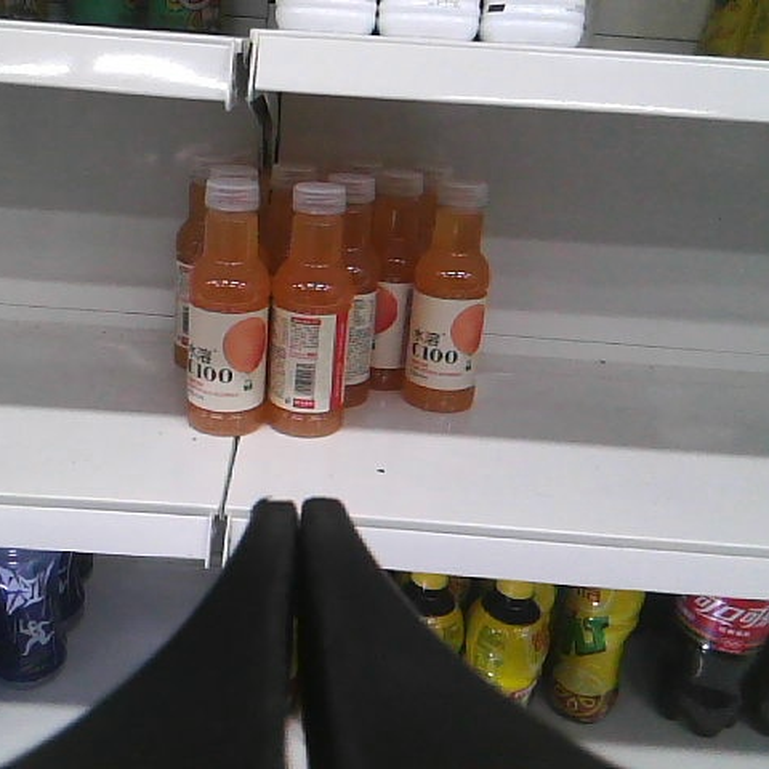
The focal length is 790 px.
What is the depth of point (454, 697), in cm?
6.9
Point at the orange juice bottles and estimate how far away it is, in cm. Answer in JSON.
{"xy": [306, 313], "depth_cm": 59.5}
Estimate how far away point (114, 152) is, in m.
0.785
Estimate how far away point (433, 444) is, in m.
0.637
